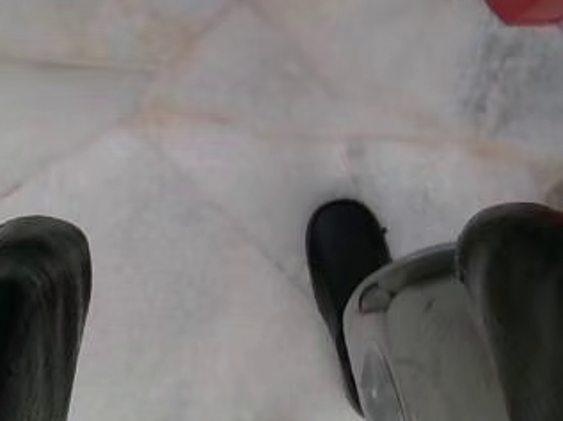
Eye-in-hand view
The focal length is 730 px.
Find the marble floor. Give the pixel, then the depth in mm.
(9, 41), 642mm
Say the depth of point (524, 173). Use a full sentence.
Seen from the camera, point (524, 173) lies at a depth of 651mm.
